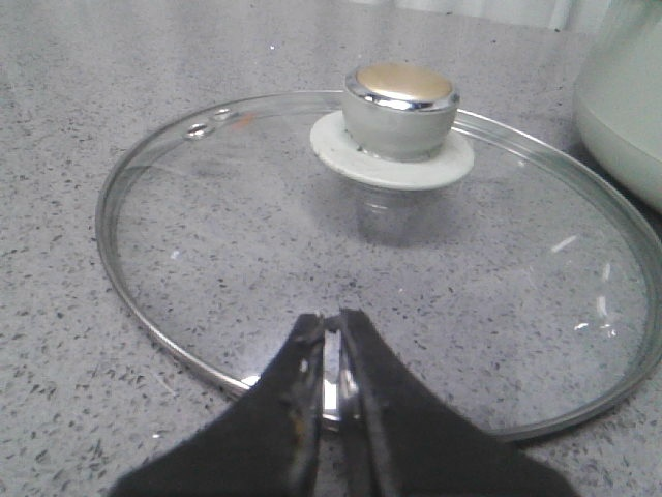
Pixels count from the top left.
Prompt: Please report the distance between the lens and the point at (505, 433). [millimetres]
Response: 148 mm

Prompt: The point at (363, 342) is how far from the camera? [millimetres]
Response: 96 mm

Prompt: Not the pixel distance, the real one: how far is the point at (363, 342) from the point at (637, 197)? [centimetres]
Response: 21.4 cm

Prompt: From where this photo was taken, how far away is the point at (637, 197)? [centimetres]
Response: 25.1 cm

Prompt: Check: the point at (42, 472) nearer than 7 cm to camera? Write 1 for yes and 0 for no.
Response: 0

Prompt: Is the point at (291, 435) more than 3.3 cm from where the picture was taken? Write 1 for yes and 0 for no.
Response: 1

